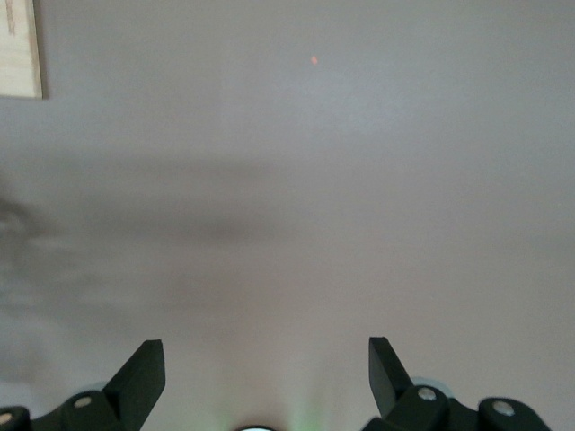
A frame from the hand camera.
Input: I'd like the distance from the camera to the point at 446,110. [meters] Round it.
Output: Depth: 0.55 meters.
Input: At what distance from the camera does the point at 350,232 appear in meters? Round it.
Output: Around 0.60 meters.
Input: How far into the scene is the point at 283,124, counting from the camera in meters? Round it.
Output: About 0.55 meters from the camera.
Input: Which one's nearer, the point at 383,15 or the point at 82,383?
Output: The nearer one is the point at 383,15.
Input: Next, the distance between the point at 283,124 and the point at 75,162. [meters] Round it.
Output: They're about 0.34 meters apart.
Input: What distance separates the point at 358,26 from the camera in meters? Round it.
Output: It's 0.52 meters away.
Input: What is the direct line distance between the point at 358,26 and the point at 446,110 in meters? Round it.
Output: 0.19 meters
